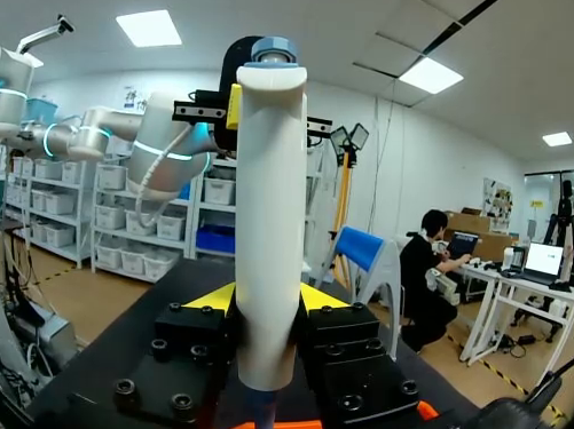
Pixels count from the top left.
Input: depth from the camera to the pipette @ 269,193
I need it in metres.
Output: 0.08 m.
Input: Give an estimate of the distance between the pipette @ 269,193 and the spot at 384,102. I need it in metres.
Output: 3.48 m.
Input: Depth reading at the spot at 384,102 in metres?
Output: 2.89 m.
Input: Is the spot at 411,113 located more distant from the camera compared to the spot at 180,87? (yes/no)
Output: Yes.
